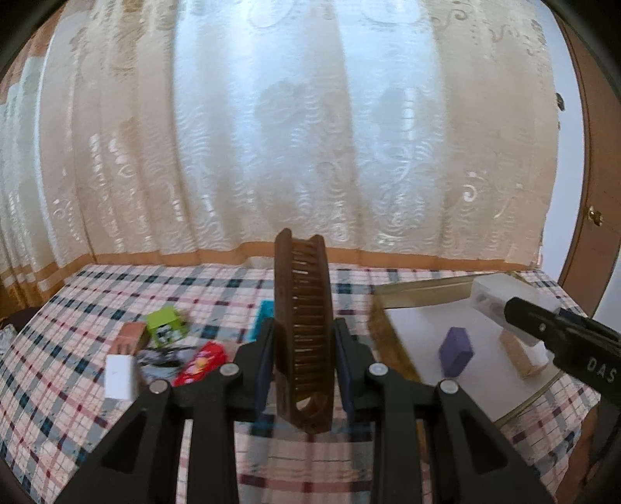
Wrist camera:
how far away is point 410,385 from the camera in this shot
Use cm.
7.0 centimeters
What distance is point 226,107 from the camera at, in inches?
11.5 inches
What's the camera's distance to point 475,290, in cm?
15.3 centimeters
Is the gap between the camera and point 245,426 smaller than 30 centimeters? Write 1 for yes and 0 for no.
1
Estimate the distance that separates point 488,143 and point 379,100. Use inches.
7.9 inches
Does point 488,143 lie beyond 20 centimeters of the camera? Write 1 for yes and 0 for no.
1
